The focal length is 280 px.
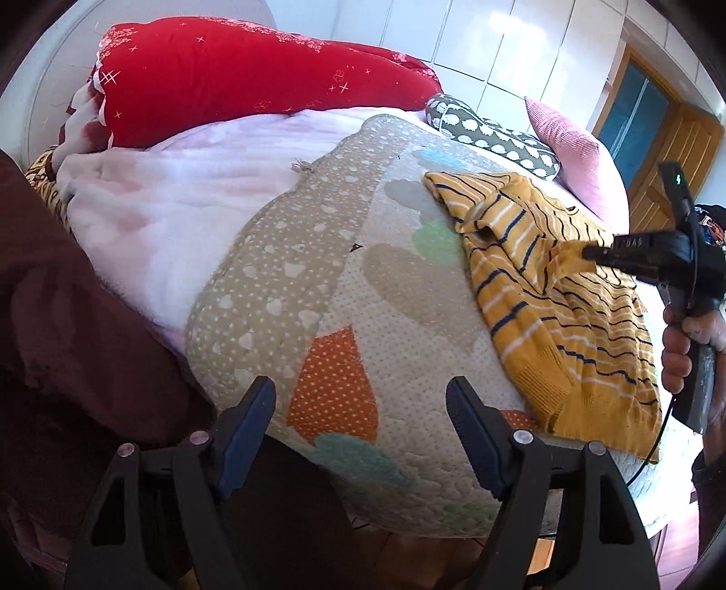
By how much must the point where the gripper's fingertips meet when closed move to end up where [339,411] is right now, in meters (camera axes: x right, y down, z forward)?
(-0.014, 0.037, 0.047)

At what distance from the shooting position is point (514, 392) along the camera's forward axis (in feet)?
0.625

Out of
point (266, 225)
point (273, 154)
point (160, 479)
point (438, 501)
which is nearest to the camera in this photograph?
point (160, 479)

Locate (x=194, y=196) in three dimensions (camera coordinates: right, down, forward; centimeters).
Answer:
(-18.4, -12.0, 25.2)

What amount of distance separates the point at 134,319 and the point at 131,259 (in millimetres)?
59

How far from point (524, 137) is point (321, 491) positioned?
0.966 m

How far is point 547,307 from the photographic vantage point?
0.788 ft

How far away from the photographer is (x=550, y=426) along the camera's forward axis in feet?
0.530

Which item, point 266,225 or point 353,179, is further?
point 353,179

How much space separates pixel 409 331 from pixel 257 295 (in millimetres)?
116

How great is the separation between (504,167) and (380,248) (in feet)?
1.676

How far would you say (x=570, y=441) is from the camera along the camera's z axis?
6.63 inches

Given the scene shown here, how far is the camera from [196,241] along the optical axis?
0.213 m

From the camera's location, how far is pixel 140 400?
0.150 meters

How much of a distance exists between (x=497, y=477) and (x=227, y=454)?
73 mm

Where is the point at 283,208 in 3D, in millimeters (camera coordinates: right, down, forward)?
(-79, -98, 265)

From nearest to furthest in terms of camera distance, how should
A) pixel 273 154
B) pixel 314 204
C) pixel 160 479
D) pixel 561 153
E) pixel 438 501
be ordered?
pixel 160 479
pixel 438 501
pixel 314 204
pixel 273 154
pixel 561 153

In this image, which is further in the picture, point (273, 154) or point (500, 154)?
point (500, 154)

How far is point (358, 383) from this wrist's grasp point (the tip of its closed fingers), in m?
0.054

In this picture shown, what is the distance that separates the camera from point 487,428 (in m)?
0.072

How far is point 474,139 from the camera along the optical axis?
583 millimetres

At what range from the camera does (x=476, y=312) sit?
234mm

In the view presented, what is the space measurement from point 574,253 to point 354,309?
10.36 inches

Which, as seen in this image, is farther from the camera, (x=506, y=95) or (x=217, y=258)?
(x=506, y=95)

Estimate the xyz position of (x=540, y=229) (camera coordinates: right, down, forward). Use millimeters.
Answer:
(288, -121, 368)

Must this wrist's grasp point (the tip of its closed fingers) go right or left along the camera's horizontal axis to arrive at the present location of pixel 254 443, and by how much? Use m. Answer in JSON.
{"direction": "left", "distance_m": 0.035}

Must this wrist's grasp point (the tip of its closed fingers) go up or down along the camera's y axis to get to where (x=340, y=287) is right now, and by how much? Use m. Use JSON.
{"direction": "up", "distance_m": 0.048}
